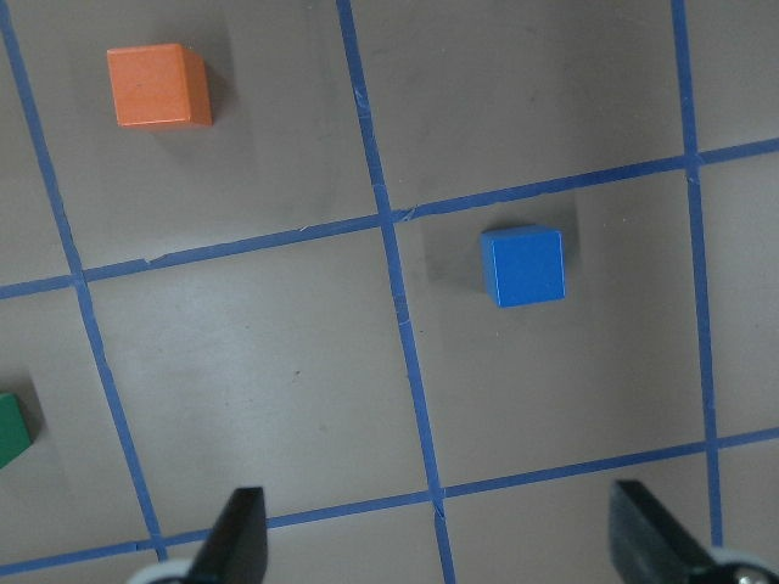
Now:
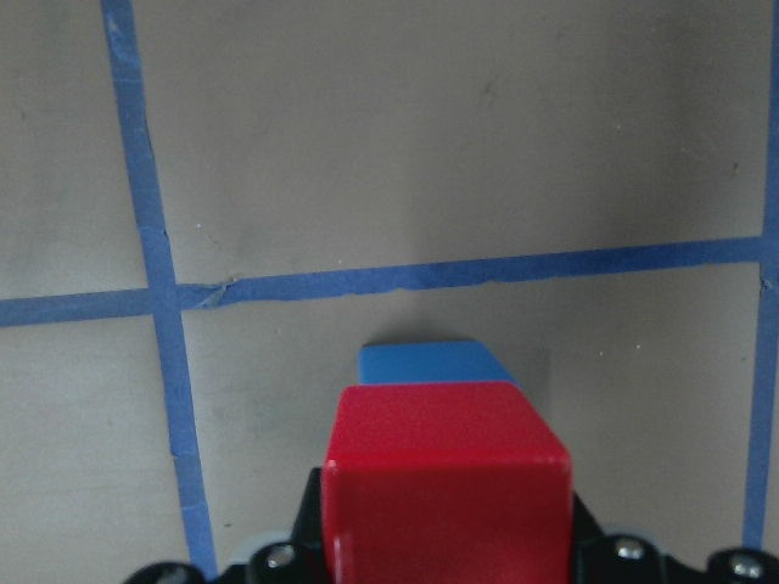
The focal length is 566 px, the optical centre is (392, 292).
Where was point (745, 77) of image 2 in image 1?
[663, 75]
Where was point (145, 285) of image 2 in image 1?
[376, 212]
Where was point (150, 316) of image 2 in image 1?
[379, 227]
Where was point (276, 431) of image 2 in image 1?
[442, 280]
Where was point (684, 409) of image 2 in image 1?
[654, 252]
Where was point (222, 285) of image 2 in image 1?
[412, 208]
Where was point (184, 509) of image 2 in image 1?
[399, 324]
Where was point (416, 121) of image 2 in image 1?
[499, 118]
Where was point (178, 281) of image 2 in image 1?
[392, 209]
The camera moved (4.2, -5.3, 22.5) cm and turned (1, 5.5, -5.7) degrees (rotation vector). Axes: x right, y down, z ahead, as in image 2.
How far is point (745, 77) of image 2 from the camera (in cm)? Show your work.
Match in image 1: (663, 75)
Lens distortion: small
With the camera's turn undone = (663, 75) rotated by (-1, -5.5, 5.7) degrees = (616, 119)
Parallax in x = 616 - 745 = -129 px
Pixels from centre = 616 - 392 = 224 px
Depth = (focal length * move right - pixels from centre * move ahead) / parallax = (566 * 4.2 - 224 * 22.5) / (-129) = (2377.2 - 5040) / (-129) = -2662.8 / (-129) = 20.6 cm
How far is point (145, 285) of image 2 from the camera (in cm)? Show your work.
Match in image 1: (376, 212)
Lens distortion: small
With the camera's turn undone = (376, 212) rotated by (-1, -5.5, 5.7) degrees = (329, 218)
Parallax in x = 329 - 145 = 184 px
Pixels from centre = 329 - 392 = -63 px
Depth = (focal length * move right - pixels from centre * move ahead) / parallax = (566 * 4.2 - (-63) * 22.5) / 184 = (2377.2 - (-1417.5)) / 184 = 3794.7 / 184 = 20.6 cm
